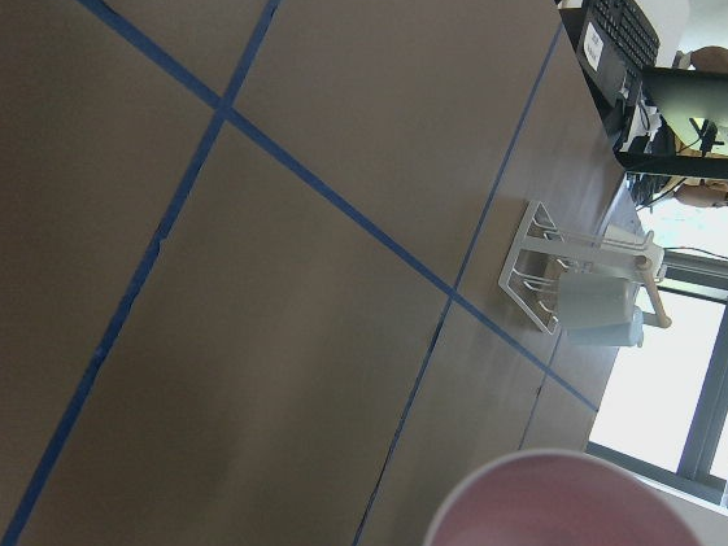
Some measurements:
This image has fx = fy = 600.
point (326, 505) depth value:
623 millimetres.
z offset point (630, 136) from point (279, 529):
774 millimetres.
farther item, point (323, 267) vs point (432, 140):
Point (432, 140).
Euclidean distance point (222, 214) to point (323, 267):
125 millimetres.
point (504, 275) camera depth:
818 millimetres.
